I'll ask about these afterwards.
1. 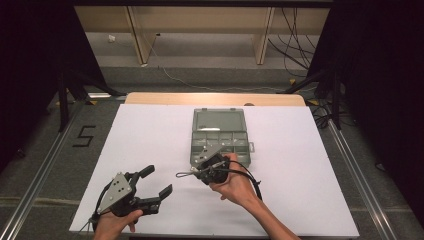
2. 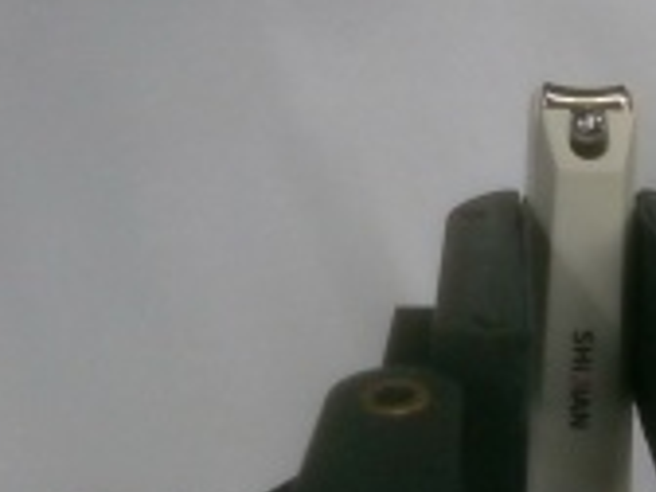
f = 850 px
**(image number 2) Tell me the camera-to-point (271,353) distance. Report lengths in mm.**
186 millimetres

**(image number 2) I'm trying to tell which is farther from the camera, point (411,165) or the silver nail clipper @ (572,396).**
point (411,165)

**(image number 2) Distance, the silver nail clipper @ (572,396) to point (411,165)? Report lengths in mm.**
117 millimetres

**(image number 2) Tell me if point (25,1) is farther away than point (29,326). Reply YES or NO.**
YES

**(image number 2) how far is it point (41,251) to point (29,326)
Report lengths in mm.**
17 millimetres

